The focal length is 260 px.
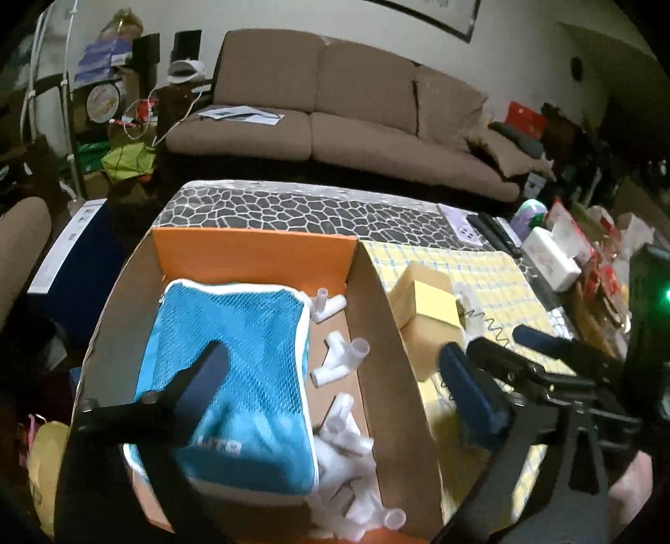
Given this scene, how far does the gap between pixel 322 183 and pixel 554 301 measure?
902 millimetres

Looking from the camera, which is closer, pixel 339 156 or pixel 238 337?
pixel 238 337

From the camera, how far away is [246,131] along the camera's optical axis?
31.89 inches

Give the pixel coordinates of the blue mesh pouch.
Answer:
[234,376]

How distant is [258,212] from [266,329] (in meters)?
0.261

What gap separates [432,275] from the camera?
29.1 cm

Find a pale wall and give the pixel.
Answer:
(524, 58)

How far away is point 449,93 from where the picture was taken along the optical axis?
1212mm

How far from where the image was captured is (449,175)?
106.2 cm

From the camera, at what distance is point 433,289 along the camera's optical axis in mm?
270

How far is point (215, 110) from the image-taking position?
0.903m

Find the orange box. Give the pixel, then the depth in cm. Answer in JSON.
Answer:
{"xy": [251, 255], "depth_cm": 26.4}

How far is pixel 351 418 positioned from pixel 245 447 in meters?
0.098

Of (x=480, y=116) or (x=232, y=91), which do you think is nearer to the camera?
(x=232, y=91)

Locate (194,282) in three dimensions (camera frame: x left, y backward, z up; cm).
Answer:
(15.5, -26.0, -1.4)

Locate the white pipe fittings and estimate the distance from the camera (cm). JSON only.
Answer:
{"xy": [347, 472], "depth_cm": 16.3}

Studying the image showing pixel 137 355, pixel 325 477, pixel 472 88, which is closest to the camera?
pixel 325 477

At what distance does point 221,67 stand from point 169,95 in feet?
1.742

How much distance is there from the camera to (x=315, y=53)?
106.0 cm

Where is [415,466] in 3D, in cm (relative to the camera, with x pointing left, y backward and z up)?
(-5.9, -14.0, -14.2)

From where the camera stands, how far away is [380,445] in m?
0.186
